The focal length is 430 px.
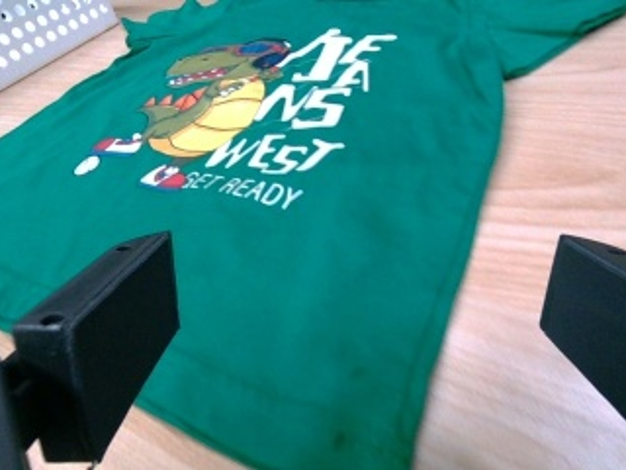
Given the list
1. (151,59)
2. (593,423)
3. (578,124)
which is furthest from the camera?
(151,59)

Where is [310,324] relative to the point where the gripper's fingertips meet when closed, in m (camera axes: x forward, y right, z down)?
(0.043, -0.011, 0.024)

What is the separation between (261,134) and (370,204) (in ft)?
0.32

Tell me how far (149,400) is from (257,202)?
0.330 feet

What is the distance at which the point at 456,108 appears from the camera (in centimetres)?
23.3

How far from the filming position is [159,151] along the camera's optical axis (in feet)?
0.88

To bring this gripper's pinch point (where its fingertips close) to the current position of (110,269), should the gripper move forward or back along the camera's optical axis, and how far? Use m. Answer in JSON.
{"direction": "back", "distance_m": 0.036}

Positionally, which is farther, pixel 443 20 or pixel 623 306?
pixel 443 20

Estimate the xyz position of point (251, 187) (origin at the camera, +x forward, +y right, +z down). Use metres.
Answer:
(0.218, -0.032, -0.024)

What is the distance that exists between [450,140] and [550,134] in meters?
0.05

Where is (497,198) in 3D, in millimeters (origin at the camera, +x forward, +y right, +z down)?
(183, 80, -16)

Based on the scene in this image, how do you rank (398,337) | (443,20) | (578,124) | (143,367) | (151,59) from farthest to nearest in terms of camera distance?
(151,59) → (443,20) → (578,124) → (398,337) → (143,367)

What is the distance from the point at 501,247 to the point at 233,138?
16.7 centimetres

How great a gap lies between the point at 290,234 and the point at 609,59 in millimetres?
213

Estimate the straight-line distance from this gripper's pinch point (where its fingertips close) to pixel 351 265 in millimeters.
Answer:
58

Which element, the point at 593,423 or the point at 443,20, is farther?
the point at 443,20

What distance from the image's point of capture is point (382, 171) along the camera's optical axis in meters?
0.21

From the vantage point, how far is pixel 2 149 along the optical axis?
1.037 ft

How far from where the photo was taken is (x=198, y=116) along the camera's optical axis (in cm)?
29.0

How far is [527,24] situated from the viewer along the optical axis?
0.918 feet

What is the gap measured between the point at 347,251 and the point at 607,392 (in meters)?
0.11

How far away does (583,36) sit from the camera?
267mm

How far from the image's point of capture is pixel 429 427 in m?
0.12

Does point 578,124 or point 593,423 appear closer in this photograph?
point 593,423

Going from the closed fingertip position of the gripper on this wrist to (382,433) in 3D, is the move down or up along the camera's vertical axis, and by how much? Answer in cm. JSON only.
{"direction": "down", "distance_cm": 4.9}

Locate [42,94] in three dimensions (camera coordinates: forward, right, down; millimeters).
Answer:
(391, -250, -129)

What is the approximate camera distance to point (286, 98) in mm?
281
